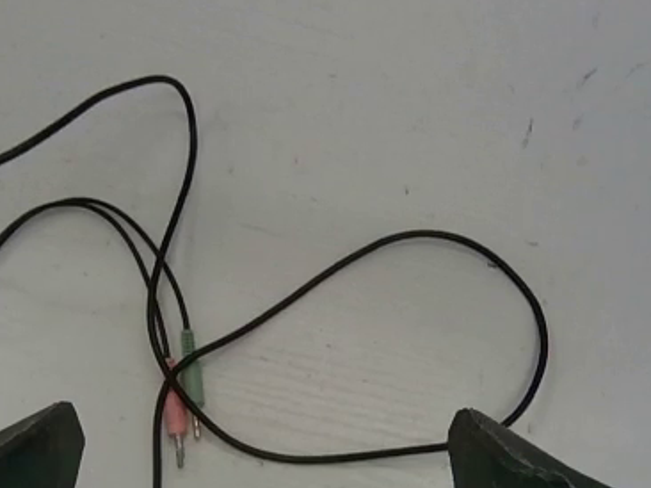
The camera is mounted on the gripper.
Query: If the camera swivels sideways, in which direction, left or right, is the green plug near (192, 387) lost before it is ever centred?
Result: right
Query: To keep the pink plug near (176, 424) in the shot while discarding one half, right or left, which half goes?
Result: right
